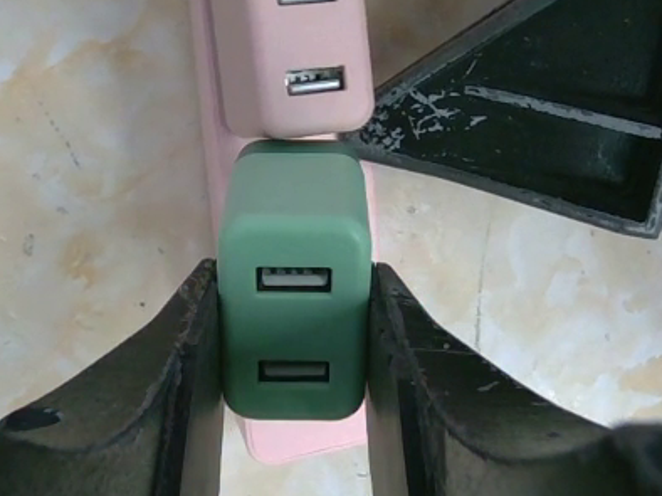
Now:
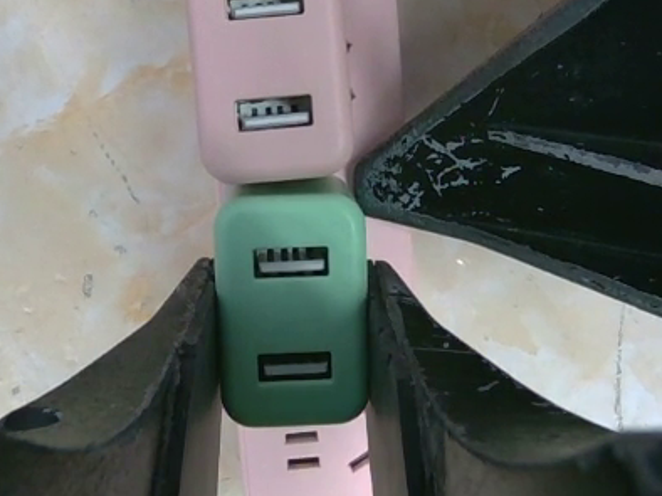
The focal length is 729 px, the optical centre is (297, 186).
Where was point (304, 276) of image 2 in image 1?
moved
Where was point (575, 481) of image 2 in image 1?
on the gripper
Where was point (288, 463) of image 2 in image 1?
hidden
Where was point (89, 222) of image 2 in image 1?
[32, 185]
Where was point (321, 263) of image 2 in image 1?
moved
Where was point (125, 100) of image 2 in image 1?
[70, 71]
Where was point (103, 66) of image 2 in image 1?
[50, 39]
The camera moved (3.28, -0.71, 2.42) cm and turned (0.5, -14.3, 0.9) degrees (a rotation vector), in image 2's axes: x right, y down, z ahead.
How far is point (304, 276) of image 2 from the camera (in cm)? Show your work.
In image 1: it moved, so can't triangulate
Depth ≈ 11.9 cm
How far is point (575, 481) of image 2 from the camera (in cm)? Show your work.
In image 1: it moves with the camera, so can't triangulate
Depth ≈ 4.3 cm
